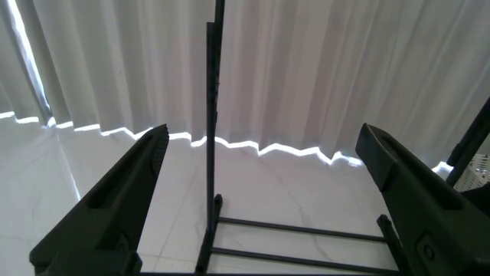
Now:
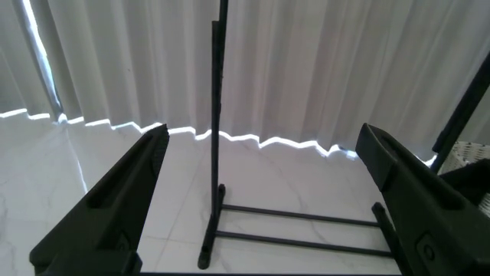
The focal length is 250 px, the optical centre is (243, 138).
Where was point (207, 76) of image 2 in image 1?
[203, 79]
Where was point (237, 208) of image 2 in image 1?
[235, 222]
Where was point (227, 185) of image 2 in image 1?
[224, 196]
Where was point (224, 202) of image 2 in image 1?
[221, 215]
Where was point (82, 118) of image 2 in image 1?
[71, 123]
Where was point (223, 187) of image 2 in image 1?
[220, 198]
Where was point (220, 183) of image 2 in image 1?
[216, 193]
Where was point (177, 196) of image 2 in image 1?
[170, 208]
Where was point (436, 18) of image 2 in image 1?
[445, 20]
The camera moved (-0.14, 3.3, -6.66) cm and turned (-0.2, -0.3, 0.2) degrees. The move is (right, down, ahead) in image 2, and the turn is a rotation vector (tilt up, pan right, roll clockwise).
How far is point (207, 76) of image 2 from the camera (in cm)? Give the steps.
Match in image 1: (203, 79)
Lens distortion: small
With the camera's turn undone = (203, 79) rotated by (0.2, 0.3, -0.2) degrees = (204, 78)
Parallax in x = 204 - 207 = -3 px, too small to triangulate
Depth ≈ 147.7 cm
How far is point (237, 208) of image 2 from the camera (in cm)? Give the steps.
Match in image 1: (235, 222)
Lens distortion: small
With the camera's turn undone = (235, 222) rotated by (0.2, 0.3, -0.2) degrees = (237, 221)
Parallax in y = 221 - 208 = 13 px
Pixels from centre = 221 - 138 = 83 px
Depth = (focal length * move down - pixels from centre * move ahead) / parallax = (250 * 3.3 - 83 * (-6.66)) / 13 = (825 - (-552.78)) / 13 = 1377.78 / 13 = 106.0 cm
